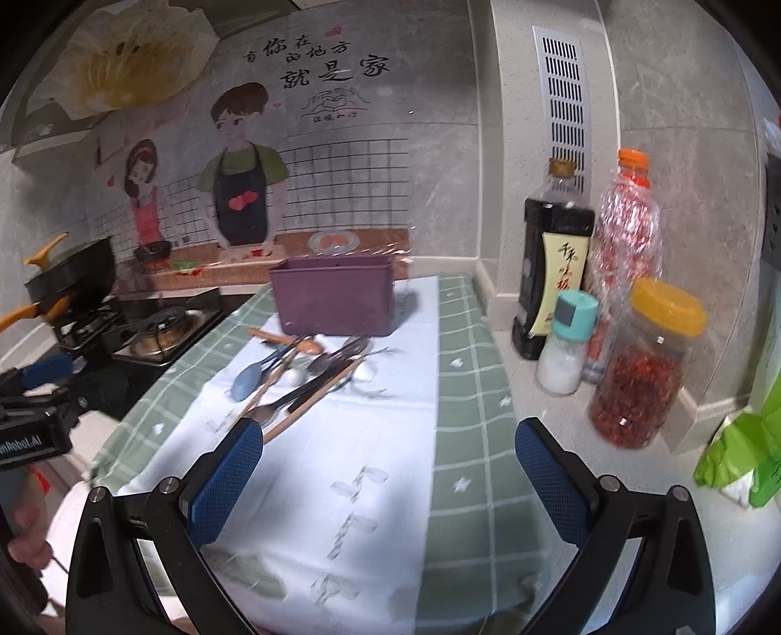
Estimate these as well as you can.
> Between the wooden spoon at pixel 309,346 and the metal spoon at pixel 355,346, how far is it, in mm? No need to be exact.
68 mm
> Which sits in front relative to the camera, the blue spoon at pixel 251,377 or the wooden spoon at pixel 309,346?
the blue spoon
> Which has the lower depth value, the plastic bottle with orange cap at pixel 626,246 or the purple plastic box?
the plastic bottle with orange cap
